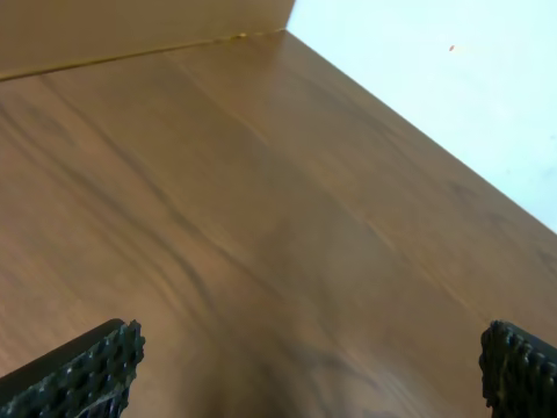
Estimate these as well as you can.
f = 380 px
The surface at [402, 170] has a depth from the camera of 658 mm.
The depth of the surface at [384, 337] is 428 mm.
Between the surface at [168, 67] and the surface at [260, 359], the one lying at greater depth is the surface at [168, 67].
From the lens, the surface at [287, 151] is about 588 mm away.
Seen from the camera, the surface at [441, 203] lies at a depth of 632 mm.
